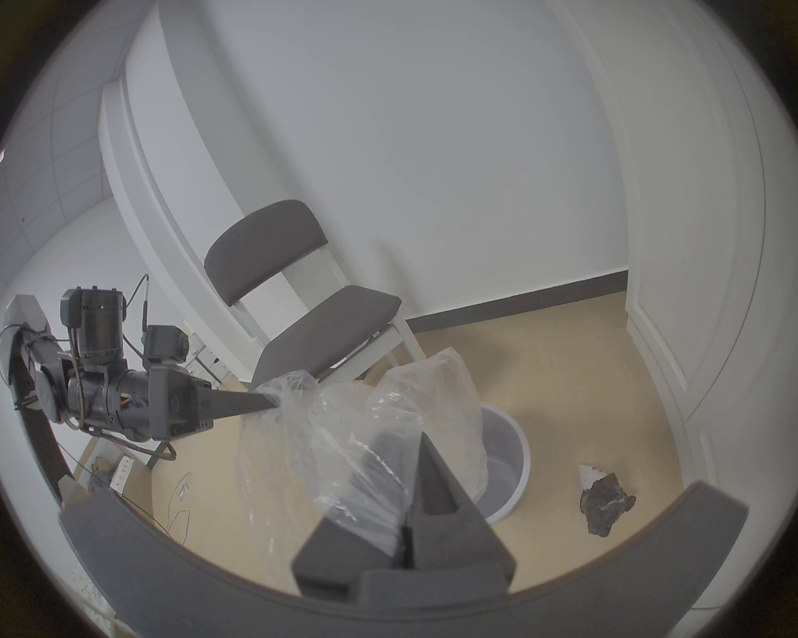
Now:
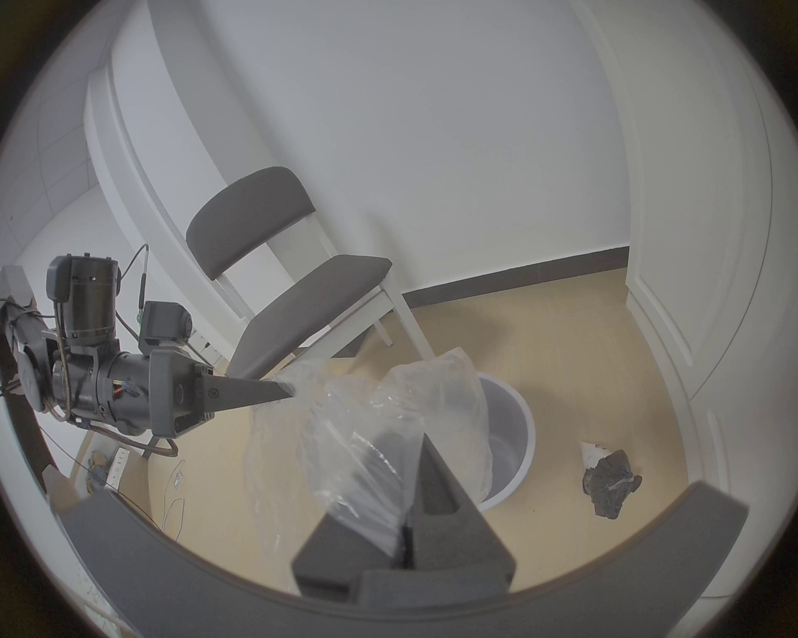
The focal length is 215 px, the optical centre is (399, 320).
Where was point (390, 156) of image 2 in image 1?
[398, 190]
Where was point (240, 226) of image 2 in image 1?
[256, 256]
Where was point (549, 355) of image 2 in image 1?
[549, 380]
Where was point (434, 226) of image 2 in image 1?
[440, 256]
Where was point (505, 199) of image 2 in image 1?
[507, 230]
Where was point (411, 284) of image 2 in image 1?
[418, 310]
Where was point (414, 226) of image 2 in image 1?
[420, 256]
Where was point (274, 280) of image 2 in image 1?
[289, 308]
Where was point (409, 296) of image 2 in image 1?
[414, 322]
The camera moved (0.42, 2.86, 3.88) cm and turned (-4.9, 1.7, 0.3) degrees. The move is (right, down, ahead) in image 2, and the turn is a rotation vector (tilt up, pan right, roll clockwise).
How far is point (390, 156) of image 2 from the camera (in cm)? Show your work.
Same point in image 1: (398, 190)
Lens distortion: too large to triangulate
Depth ≈ 61.2 cm
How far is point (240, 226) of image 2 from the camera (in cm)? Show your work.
Same point in image 1: (256, 256)
Lens distortion: too large to triangulate
Depth ≈ 49.8 cm
